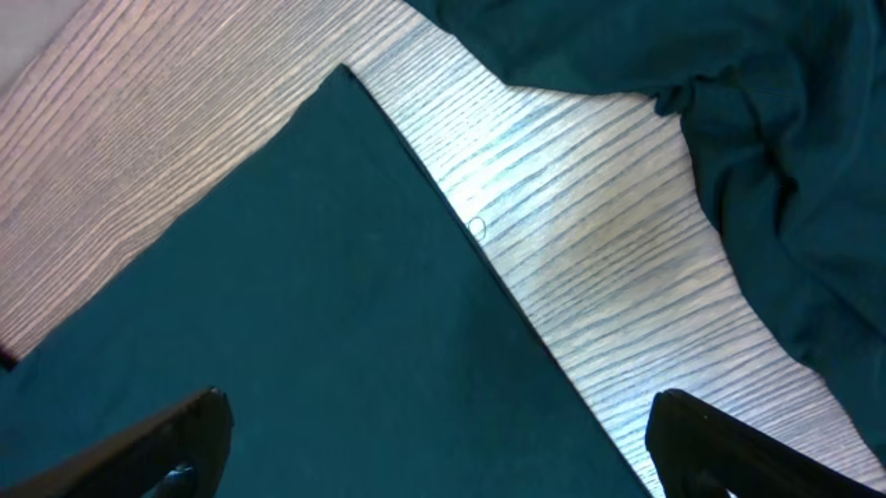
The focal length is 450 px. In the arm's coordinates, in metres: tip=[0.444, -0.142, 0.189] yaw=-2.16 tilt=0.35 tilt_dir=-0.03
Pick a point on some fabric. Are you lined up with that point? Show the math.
Fabric: at (764, 67)
Spot straight below the gripper: (498, 263)
Offset right in the image ≈ 0.129 m
Offset up in the image ≈ 0.108 m
Image right, in the arm's axes = (cos(yaw), sin(yaw)) = (cos(-2.16), sin(-2.16)) = (-0.556, -0.831)
Image up, in the arm's axes = (-sin(yaw), cos(yaw)) = (0.831, -0.556)
Move = offset right × image right + offset up × image up = 0.129 × (-0.556, -0.831) + 0.108 × (0.831, -0.556) = (0.018, -0.167) m
Target = tip + move = (0.444, -0.142) + (0.018, -0.167) = (0.462, -0.309) m
Length of the move = √(0.018² + (-0.167)²) = 0.168 m
Lined up (within 0.02 m)? 0.168 ≥ 0.02, so no
